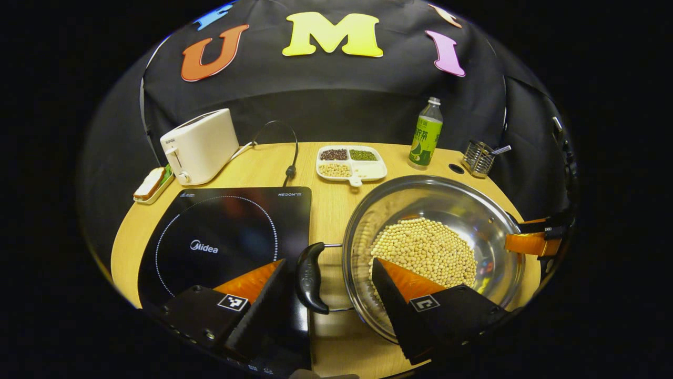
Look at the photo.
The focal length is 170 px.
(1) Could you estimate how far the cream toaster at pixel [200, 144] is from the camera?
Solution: 0.262 m.
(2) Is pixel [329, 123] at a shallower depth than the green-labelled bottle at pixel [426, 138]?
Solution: No.
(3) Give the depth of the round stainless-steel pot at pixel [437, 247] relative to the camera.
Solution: 0.198 m.
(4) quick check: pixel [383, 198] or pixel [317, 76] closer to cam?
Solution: Pixel [383, 198].
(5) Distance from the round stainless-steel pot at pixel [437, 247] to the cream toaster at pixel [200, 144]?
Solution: 0.487 m.
